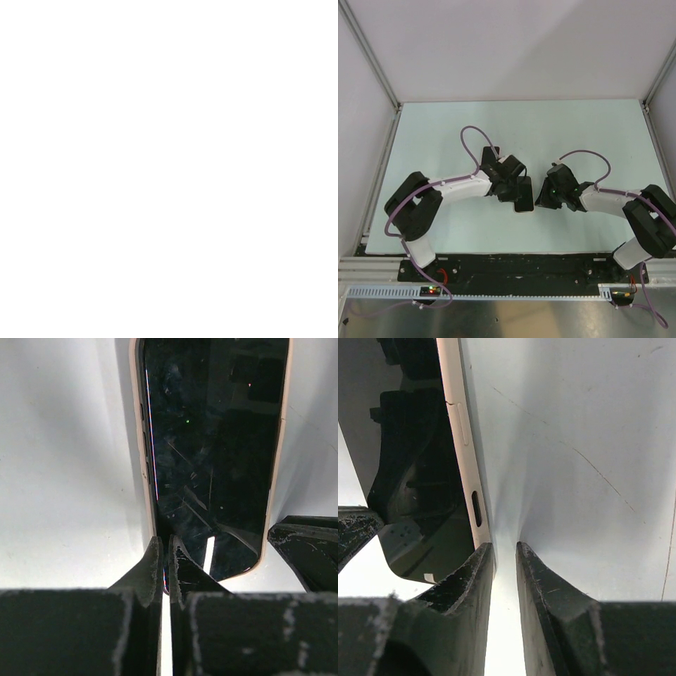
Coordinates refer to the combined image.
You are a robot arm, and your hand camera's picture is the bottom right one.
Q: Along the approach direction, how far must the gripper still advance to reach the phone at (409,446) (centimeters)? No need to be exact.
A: 4 cm
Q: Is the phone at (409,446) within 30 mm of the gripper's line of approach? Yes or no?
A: no
